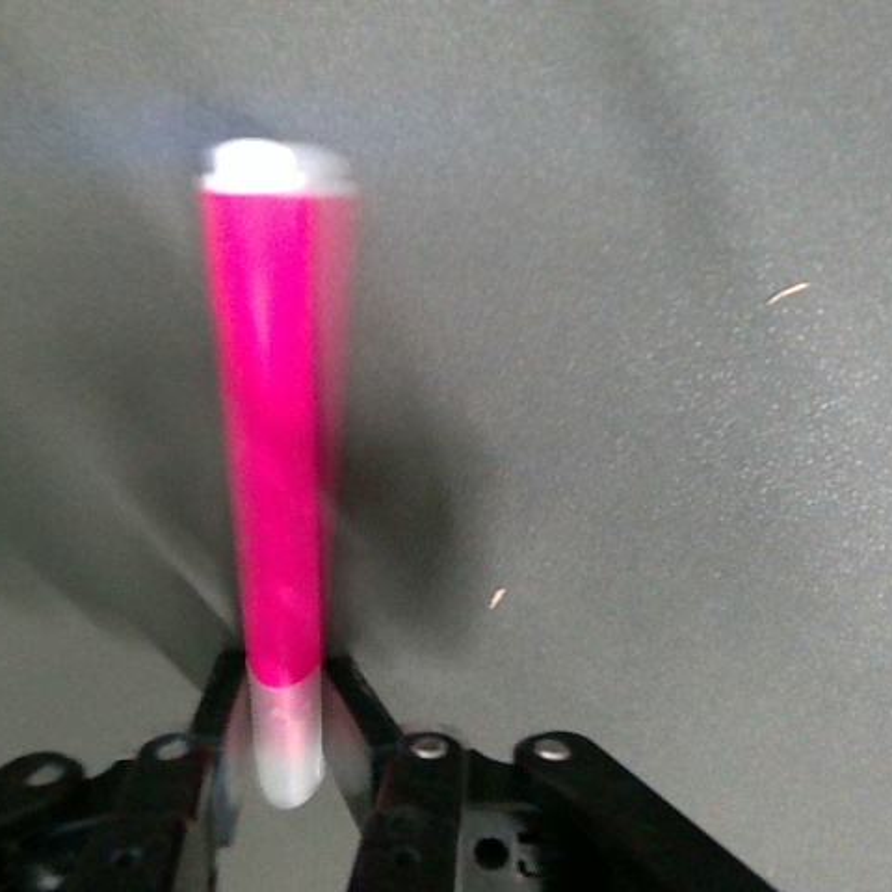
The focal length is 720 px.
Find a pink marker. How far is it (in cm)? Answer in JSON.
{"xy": [277, 467], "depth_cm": 12.2}
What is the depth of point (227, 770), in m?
0.131
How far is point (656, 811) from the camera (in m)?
0.101
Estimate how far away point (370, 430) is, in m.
0.128
